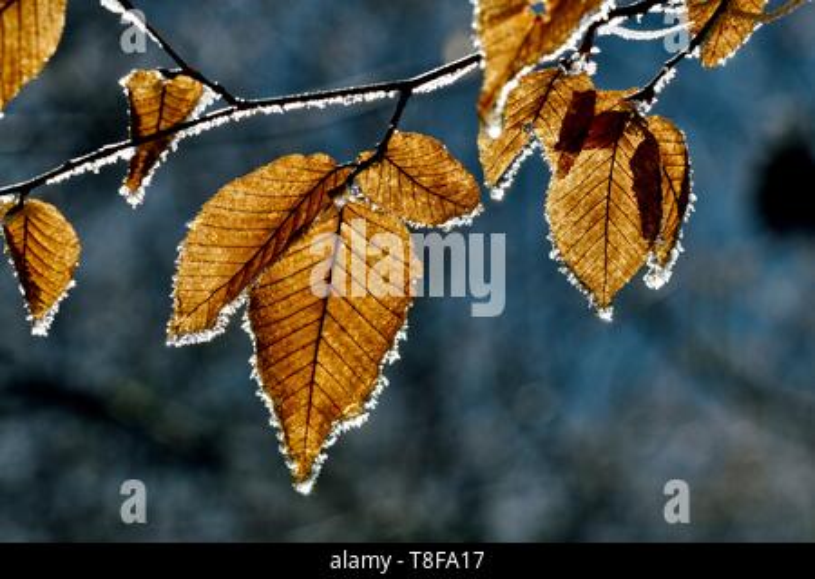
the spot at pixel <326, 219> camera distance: 31 centimetres
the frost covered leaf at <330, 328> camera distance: 31 centimetres
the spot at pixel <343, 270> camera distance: 31 centimetres
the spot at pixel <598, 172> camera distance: 33 centimetres
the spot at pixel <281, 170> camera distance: 31 centimetres
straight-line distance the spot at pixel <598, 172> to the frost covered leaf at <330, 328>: 9 centimetres
